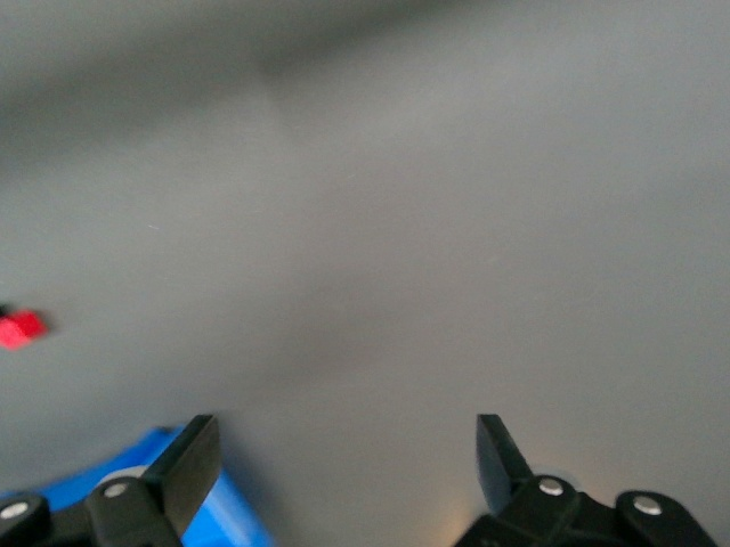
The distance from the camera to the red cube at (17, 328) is 579mm.
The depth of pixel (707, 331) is 636mm.
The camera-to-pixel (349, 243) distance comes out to 587mm.
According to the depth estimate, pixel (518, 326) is 627mm from the camera.
